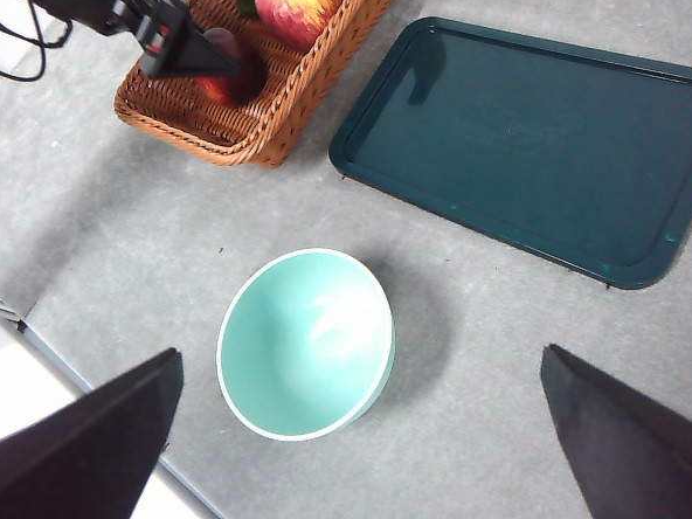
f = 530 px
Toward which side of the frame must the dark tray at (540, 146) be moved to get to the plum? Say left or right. left
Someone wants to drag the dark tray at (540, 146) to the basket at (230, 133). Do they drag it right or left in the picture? left
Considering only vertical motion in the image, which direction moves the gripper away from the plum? down
